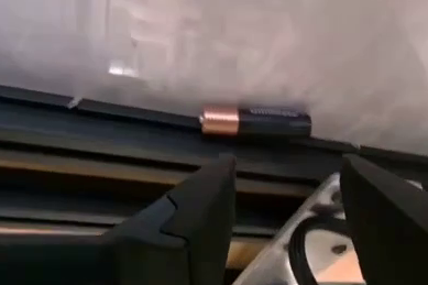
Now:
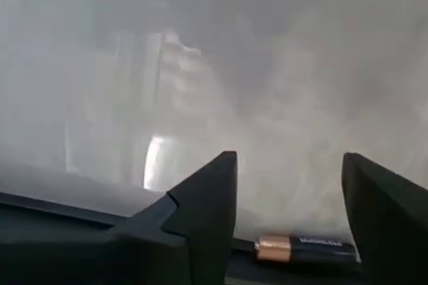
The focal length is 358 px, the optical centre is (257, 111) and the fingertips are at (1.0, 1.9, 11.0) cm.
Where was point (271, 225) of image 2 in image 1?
[215, 94]
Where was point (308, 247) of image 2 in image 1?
[259, 118]
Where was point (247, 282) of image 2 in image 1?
[188, 157]
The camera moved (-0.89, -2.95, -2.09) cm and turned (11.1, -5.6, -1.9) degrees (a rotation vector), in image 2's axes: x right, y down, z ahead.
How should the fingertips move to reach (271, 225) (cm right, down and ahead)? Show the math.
Match in image 1: (215, 94)
Lens distortion: small
With the camera's turn undone = (215, 94) rotated by (-11.1, 5.6, 1.9) degrees = (249, 163)
Parallax in y = 163 - 225 = -62 px
Pixels from centre = 163 - 111 = 52 px
Depth = (focal length * move down - pixels from centre * move ahead) / parallax = (358 * (-2.95) - 52 * (-2.09)) / (-62) = (-1056.1 - (-108.68)) / (-62) = -947.42 / (-62) = 15.3 cm
Right of the camera = (x - centre x) * depth / focal length = (271 - 257) * 15.3 / 358 = 0.6 cm
Down from the camera = (y - centre y) * depth / focal length = (225 - 111) * 15.3 / 358 = 4.9 cm
From the fingertips = (right, down, depth) - fingertips = (0.6, 4.9, 15.3) - (1.0, 1.9, 11.0) = (-0.4, 3.0, 4.3) cm
Between the fingers? no
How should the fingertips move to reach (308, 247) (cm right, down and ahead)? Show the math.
Match in image 1: (259, 118)
Lens distortion: small
With the camera's turn undone = (259, 118) rotated by (-11.1, 5.6, 1.9) degrees = (293, 189)
Parallax in y = 189 - 247 = -58 px
Pixels from centre = 189 - 111 = 78 px
Depth = (focal length * move down - pixels from centre * move ahead) / parallax = (358 * (-2.95) - 78 * (-2.09)) / (-58) = (-1056.1 - (-163.02)) / (-58) = -893.08 / (-58) = 15.4 cm
Right of the camera = (x - centre x) * depth / focal length = (308 - 257) * 15.4 / 358 = 2.2 cm
Down from the camera = (y - centre y) * depth / focal length = (247 - 111) * 15.4 / 358 = 5.9 cm
From the fingertips = (right, down, depth) - fingertips = (2.2, 5.9, 15.4) - (1.0, 1.9, 11.0) = (1.2, 4.0, 4.4) cm
Between the fingers? no
